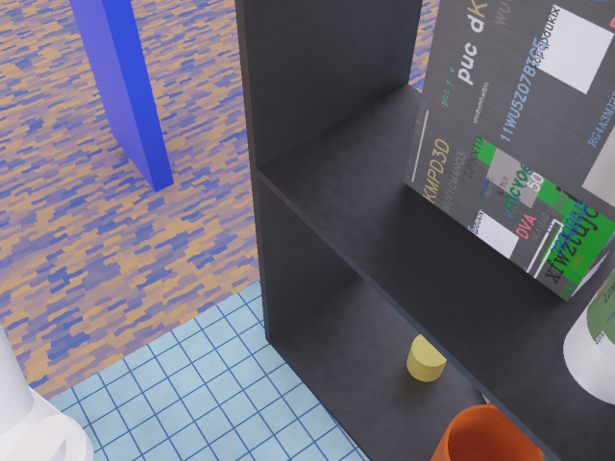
Q1. Estimate the distance from the camera to the mug @ column 484, row 438. Measure in centimeters.
A1. 60.4 centimeters, roughly.

Q2. Could you estimate how far the spot at column 481, row 321 is from the camera, in centimeters?
A2. It's roughly 40.3 centimeters from the lens.

Q3. How much distance separates the camera from the cylinder @ column 425, row 360, in centimeters?
A3. Roughly 66.0 centimeters from the viewpoint.

Q4. How far is the spot at column 228, row 64 from where the picture was taken, in centimeters?
A4. About 207.9 centimeters.

Q5. i need the depth for the spot at column 529, row 452
Measure in centimeters.
A5. Somewhere near 54.7 centimeters.

Q6. Which object, the spot at column 56, row 385 or the spot at column 224, row 42, has more distance to the camera?
A6. The spot at column 224, row 42 sits farther back.

